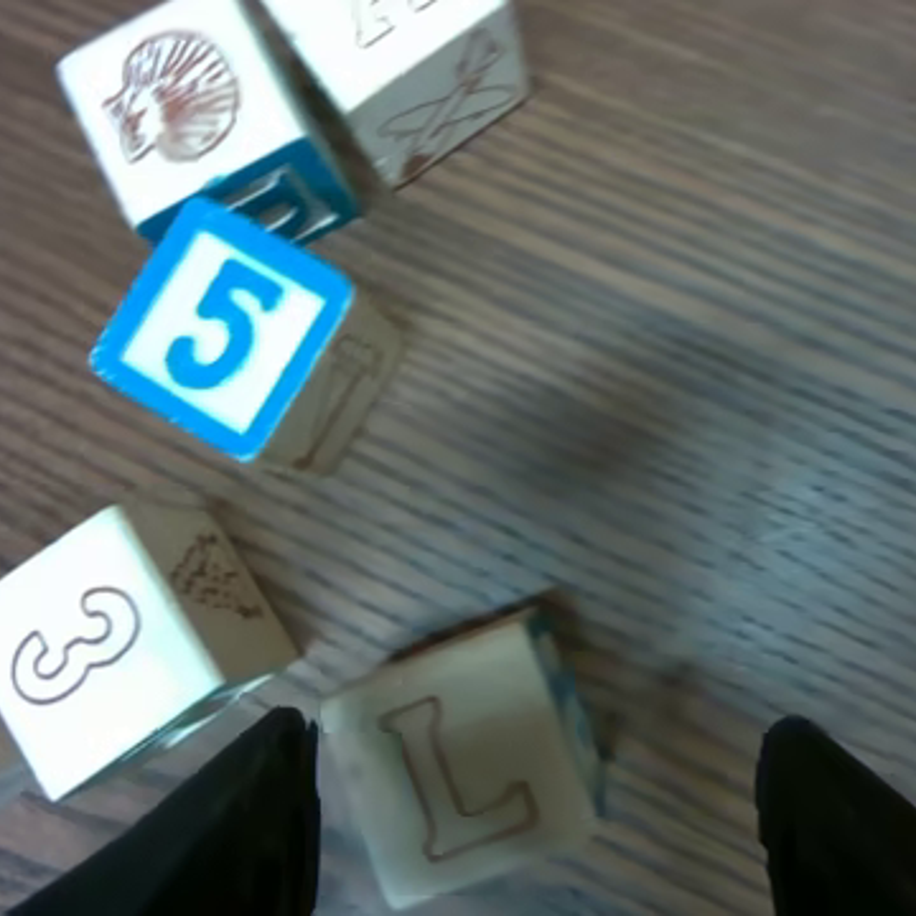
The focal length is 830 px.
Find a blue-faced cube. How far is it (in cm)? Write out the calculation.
Pixel: (199, 128)
Edges: (109, 185), (294, 93)
Span in the image = √((294 − 109)² + (185 − 93)²) = 207 px
Real span ≈ 3.0 cm
Depth = focal length × real span ÷ span in the image = 830 × 3.0 ÷ 207 = 12.0 cm
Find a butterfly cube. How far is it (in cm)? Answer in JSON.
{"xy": [416, 62], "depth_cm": 12.2}
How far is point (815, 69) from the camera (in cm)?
14.8
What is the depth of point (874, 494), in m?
0.14
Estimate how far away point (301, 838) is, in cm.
8.4
